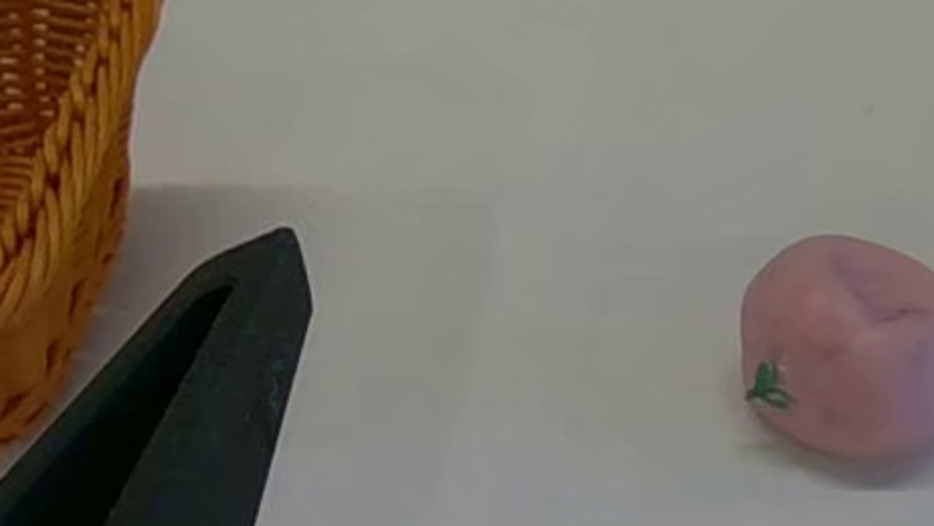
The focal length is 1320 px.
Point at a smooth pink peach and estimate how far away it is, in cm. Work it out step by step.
Pixel: (850, 348)
Opposite edges: (851, 237), (851, 464)
Apparent size = 464 - 237 = 227 px
Real size: about 6.5 cm
Distance from the camera = focal length * real size / apparent size = 1320 * 6.5 / 227 = 37.8 cm
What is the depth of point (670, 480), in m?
0.373
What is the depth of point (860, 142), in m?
0.481
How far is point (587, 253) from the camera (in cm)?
44.1
